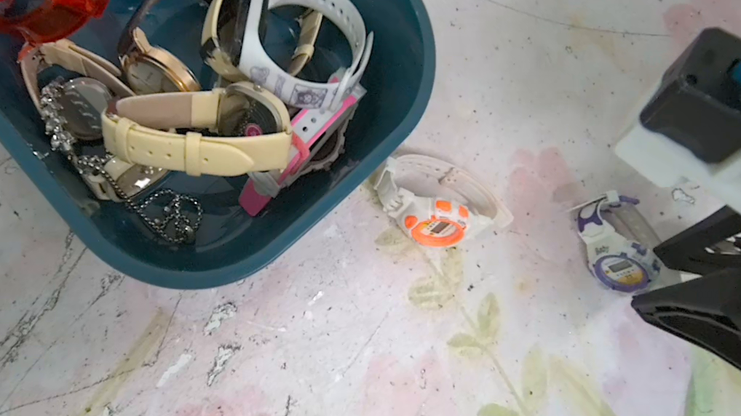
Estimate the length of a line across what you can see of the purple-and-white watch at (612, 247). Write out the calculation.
Real span ≈ 3.9 cm
Edge pixels: (586, 259), (653, 229)
Apparent span = √((653 - 586)² + (259 - 229)²) = 73 px
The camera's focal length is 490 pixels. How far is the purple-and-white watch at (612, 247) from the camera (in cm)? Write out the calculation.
Distance = focal length × real span / apparent span = 490 × 3.9 / 73 = 26.2 cm
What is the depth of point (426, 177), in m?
0.27
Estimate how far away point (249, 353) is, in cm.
23.4
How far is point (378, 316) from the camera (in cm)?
25.2
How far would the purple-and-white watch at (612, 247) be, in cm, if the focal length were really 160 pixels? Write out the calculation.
Distance = focal length × real span / apparent span = 160 × 3.9 / 73 = 8.5 cm
